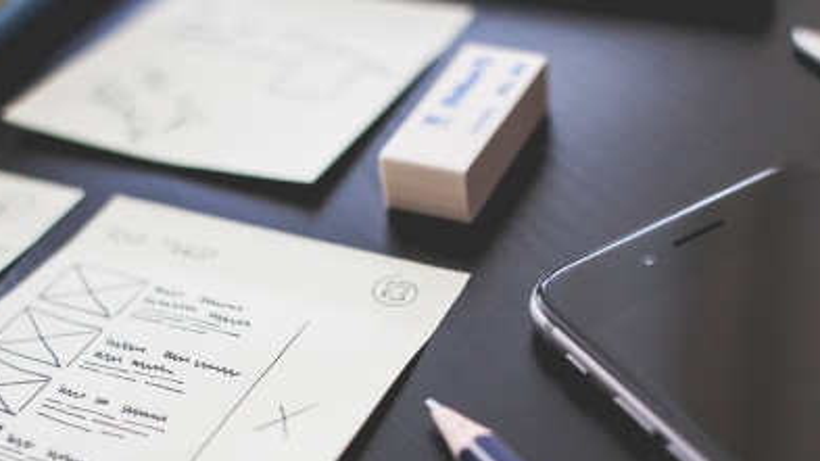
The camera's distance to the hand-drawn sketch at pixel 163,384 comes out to 221 millimetres.
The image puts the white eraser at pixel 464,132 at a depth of 244 millimetres.
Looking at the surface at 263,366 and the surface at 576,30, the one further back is the surface at 576,30.
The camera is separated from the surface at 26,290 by 247 millimetres.
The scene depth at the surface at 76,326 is 236 millimetres.
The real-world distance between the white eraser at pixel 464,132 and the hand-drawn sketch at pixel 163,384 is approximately 74 millimetres.
